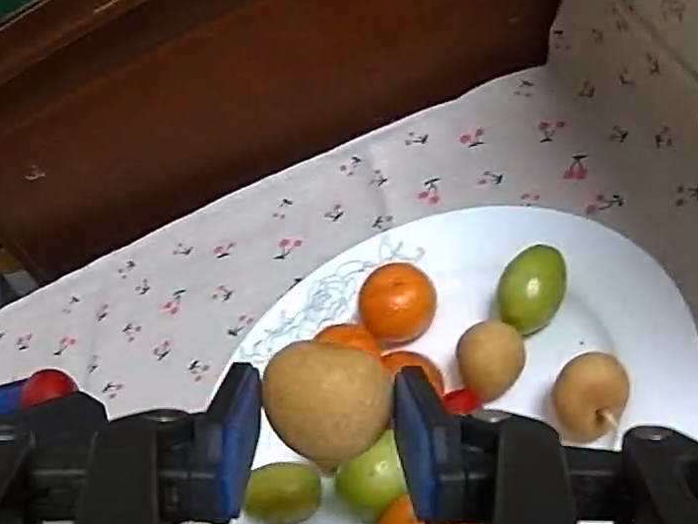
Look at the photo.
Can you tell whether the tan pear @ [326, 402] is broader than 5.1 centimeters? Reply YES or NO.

NO

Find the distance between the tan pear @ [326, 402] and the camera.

About 14.0 centimeters

